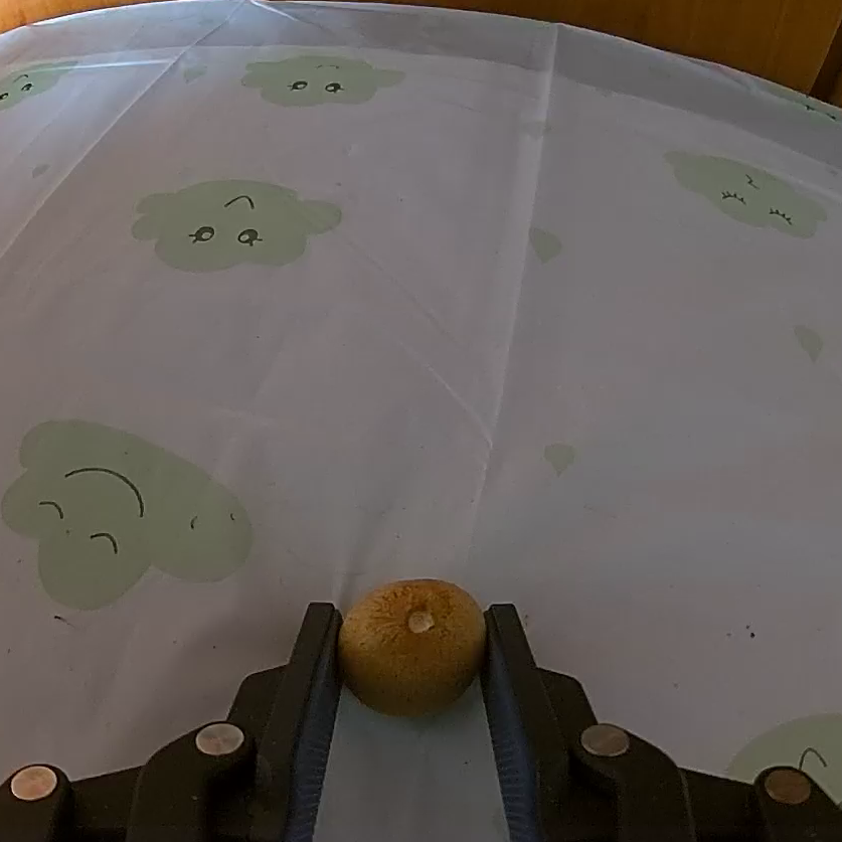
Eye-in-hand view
(1) What's the grasp width for the kiwi? (in inches) Round it.
Solution: 1
